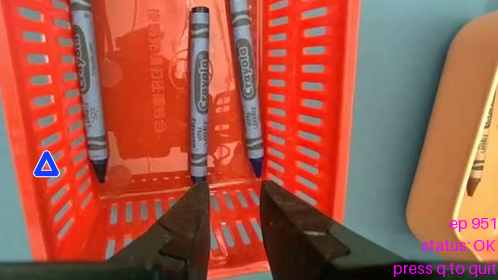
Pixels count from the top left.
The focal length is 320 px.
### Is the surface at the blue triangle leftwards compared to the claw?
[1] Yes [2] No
[1] Yes

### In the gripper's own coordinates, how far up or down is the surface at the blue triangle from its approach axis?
up: 1.3 cm

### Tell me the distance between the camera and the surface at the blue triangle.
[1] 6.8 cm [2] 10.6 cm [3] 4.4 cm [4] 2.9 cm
[2] 10.6 cm

